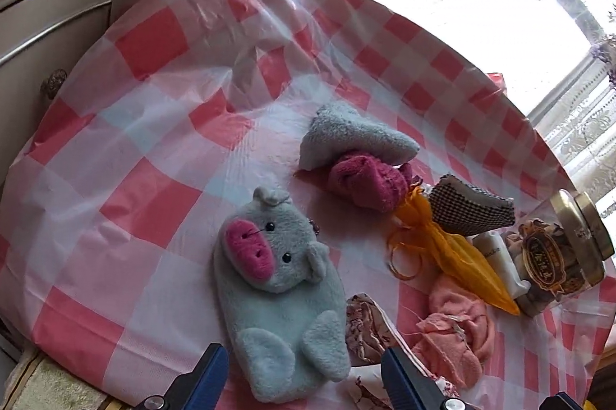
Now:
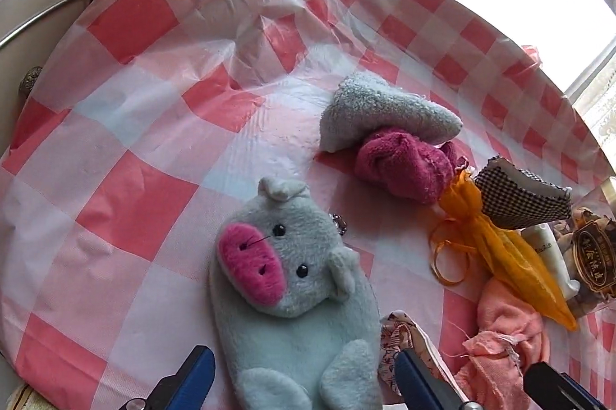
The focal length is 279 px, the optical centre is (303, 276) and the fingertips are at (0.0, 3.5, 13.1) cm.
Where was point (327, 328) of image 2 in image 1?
[305, 303]
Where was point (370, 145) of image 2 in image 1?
[339, 165]
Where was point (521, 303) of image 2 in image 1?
[467, 292]
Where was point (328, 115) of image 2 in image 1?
[308, 139]
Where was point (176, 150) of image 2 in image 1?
[183, 160]
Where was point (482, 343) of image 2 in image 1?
[432, 322]
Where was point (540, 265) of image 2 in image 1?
[483, 262]
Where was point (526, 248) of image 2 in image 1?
[471, 249]
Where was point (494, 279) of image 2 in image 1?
[443, 275]
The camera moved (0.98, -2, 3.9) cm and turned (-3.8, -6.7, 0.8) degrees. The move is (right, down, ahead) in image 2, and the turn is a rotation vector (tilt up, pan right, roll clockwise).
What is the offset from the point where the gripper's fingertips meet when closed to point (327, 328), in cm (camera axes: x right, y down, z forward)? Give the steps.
Same point in image 1: (305, 303)
Lens distortion: small
Without the rotation = (305, 303) rotated by (3.8, 6.7, -0.8) degrees = (338, 284)
Disparity in y = 284 − 328 = -44 px
Pixels from centre = 284 − 276 = 8 px
Depth = (focal length × move down − pixels from centre × move ahead) ÷ disparity = (279 × (-2) − 8 × 3.9) ÷ (-44) = (-558 − 31.2) ÷ (-44) = -589.2 ÷ (-44) = 13.4 cm
Right of the camera = (x − centre x) × depth ÷ focal length = (327 − 303) × 13.4 ÷ 279 = 1.2 cm
Down from the camera = (y − centre y) × depth ÷ focal length = (328 − 276) × 13.4 ÷ 279 = 2.5 cm
Offset = (right, down, depth) − fingertips = (1.2, 2.5, 13.4) − (0.0, 3.5, 13.1) = (1.2, -1.0, 0.3) cm
Would closing now pinch that exact spot? maybe
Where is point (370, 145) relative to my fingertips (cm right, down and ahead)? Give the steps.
Same point in image 1: (339, 165)
Lens distortion: too large to triangulate
Depth ≈ 14.6 cm
Right of the camera ≈ 3.9 cm
Down from the camera ≈ -7.6 cm
Offset = (right, down, depth) − fingertips = (3.9, -7.6, 14.6) − (0.0, 3.5, 13.1) = (3.9, -11.1, 1.5) cm
Would closing now pinch that exact spot? no
